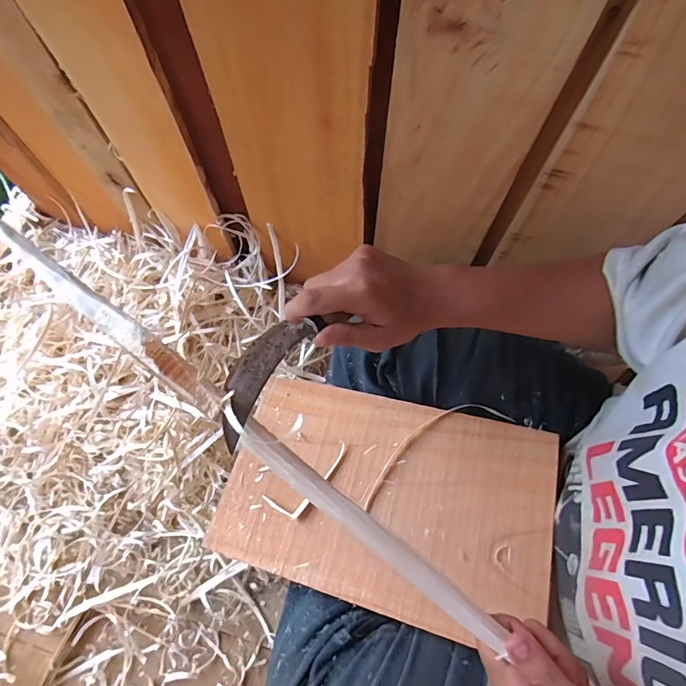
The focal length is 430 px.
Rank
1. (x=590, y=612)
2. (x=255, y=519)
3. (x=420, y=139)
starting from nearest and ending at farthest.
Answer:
(x=590, y=612)
(x=420, y=139)
(x=255, y=519)

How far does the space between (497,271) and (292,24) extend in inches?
10.22

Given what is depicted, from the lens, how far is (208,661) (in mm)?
553

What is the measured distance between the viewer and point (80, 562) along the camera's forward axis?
1.915 ft

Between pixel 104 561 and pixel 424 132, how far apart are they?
655 millimetres

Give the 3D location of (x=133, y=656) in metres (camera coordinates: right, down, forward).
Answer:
(-0.264, 0.395, 0.546)

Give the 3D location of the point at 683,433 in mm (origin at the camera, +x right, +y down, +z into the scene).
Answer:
(218, 58, 278)

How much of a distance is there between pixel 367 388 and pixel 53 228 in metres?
0.67

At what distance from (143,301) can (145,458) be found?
25.1cm

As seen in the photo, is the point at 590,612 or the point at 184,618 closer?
the point at 590,612

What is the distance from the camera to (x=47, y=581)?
1.901 ft

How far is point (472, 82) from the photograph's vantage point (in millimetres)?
343

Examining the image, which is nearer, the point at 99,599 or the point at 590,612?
the point at 590,612

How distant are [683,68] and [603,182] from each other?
0.347 ft

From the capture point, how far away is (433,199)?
47.6 cm

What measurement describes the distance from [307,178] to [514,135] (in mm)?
226

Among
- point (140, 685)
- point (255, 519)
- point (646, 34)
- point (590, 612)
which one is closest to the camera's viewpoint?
point (646, 34)

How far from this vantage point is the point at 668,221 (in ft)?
1.34

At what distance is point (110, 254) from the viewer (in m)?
0.74

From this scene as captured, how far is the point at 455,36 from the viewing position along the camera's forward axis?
1.044 feet

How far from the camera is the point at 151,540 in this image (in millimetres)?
600

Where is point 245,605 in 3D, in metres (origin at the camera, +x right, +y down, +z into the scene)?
(-0.129, 0.348, 0.574)

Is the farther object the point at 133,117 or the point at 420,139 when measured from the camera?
the point at 133,117
